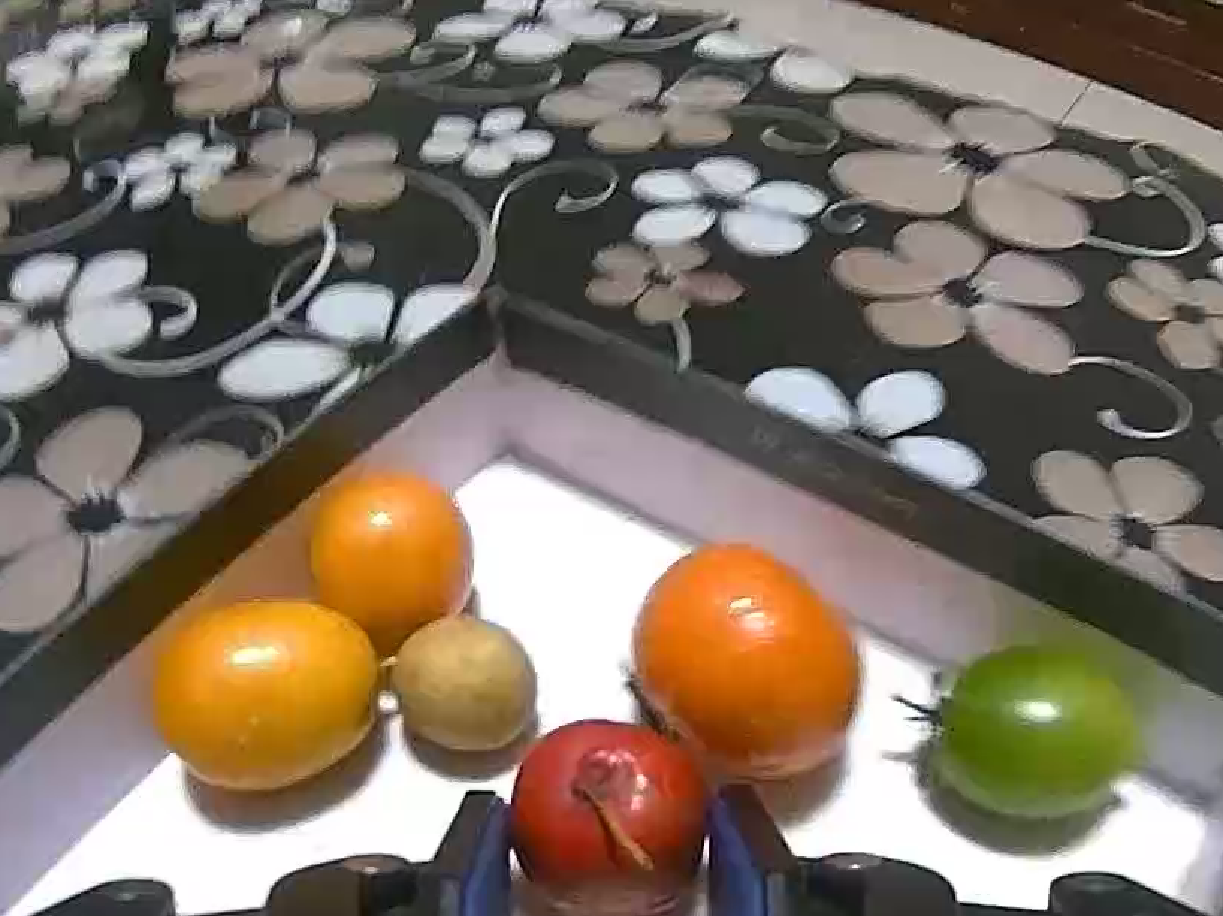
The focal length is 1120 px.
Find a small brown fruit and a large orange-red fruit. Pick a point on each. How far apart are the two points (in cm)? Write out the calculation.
Small brown fruit: at (461, 680), depth ≈ 18.3 cm
Large orange-red fruit: at (745, 656), depth ≈ 16.9 cm
Gap in the image plane ≈ 4.6 cm
Depth gap = 18.3 - 16.9 = 1.4 cm
Distance = √(gap in the image plane² + depth gap²) = √(4.6² + 1.4²) = 4.8 cm
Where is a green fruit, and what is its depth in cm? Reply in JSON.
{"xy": [1032, 729], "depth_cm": 16.9}
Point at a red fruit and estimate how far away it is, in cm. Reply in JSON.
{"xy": [610, 842], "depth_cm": 13.2}
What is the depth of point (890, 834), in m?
0.18
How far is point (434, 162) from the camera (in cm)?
34.7
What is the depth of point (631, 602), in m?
0.22
